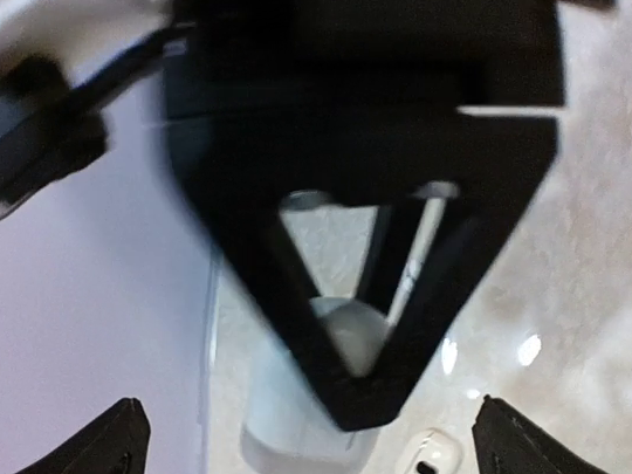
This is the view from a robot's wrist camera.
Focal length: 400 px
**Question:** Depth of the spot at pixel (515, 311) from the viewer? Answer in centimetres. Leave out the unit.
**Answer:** 27

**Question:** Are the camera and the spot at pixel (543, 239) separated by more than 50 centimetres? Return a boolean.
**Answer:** False

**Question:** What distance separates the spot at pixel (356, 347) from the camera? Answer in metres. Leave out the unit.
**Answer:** 0.08

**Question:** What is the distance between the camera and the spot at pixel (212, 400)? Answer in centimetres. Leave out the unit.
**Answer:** 47

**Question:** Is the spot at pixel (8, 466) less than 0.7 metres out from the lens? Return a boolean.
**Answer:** True

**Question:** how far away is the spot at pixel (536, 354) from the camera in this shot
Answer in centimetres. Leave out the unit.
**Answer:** 26

